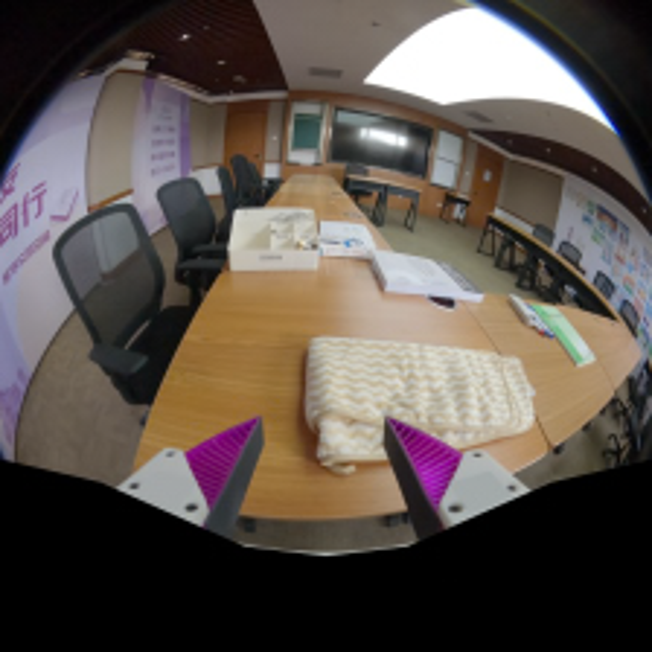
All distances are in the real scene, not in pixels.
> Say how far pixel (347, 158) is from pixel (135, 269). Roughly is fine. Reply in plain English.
Somewhere around 5.3 m.
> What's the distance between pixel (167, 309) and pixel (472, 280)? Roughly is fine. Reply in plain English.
Roughly 3.0 m.
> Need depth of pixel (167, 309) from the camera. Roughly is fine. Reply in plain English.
Looks like 1.0 m.
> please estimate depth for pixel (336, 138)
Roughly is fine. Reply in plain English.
It's 4.3 m away.
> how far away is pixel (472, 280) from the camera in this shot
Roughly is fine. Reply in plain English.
About 2.7 m from the camera.
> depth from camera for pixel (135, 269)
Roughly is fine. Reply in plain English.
Close to 0.7 m.
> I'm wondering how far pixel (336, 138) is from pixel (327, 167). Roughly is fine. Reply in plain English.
Around 0.7 m, point to point.
